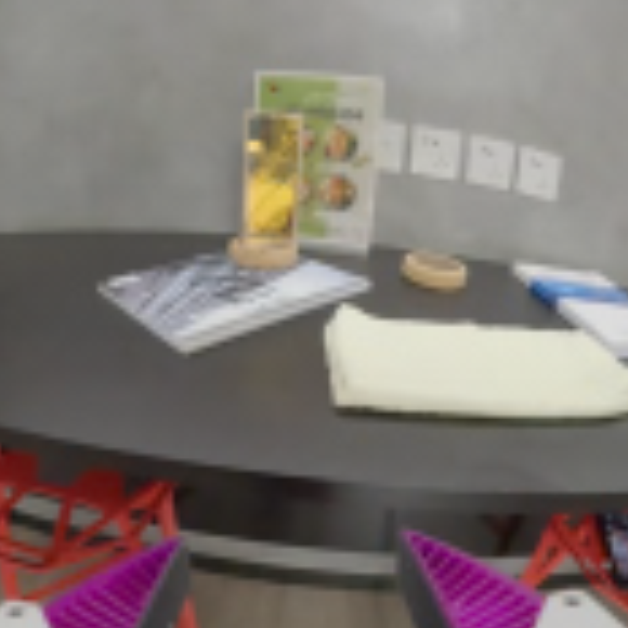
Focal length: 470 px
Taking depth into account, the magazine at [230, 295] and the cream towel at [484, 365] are 319 millimeters apart.
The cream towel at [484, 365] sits 470 millimeters from the camera.
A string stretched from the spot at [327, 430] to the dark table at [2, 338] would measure 390 millimeters.
